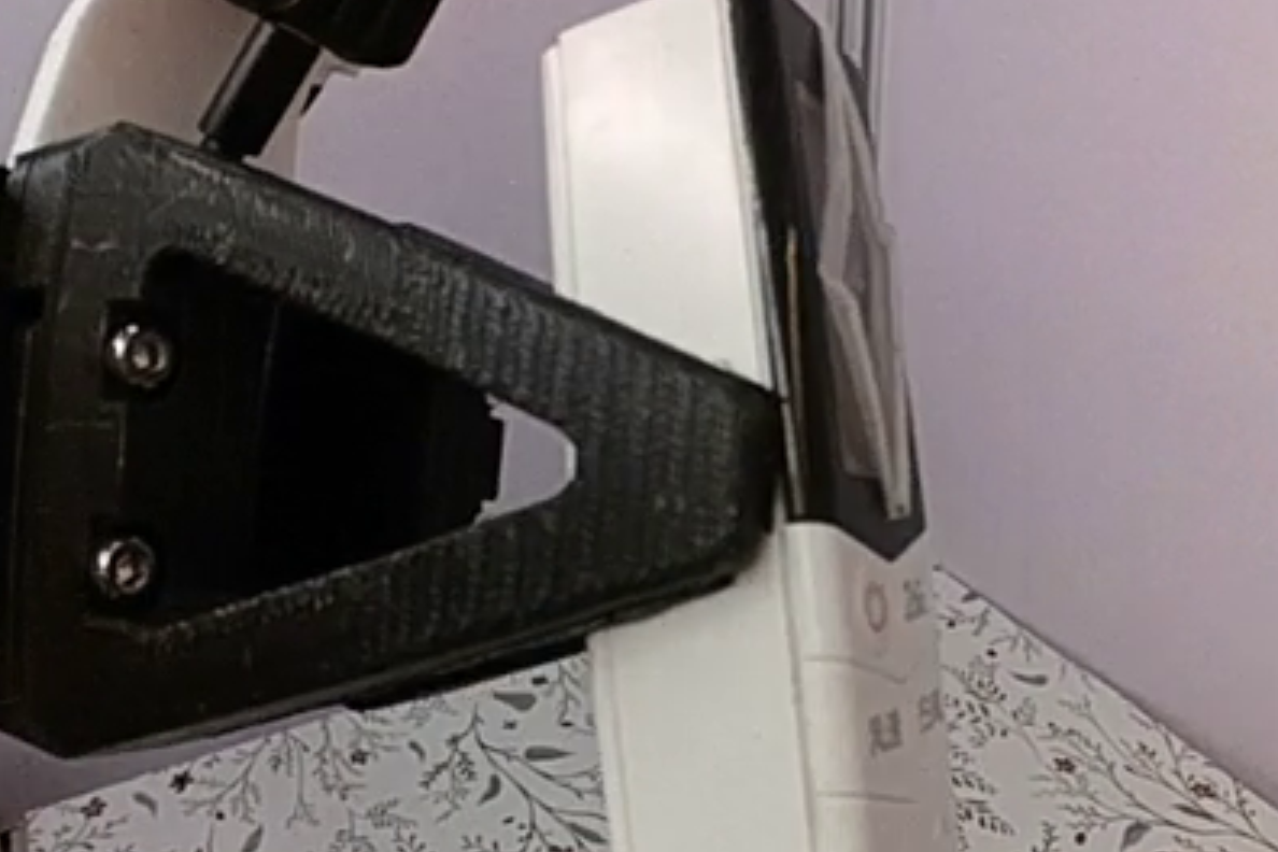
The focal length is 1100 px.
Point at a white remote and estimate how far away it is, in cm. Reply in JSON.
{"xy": [769, 708], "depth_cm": 8.8}
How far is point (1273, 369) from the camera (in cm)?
58.2
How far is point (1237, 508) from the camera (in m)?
0.628
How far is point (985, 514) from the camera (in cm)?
82.4
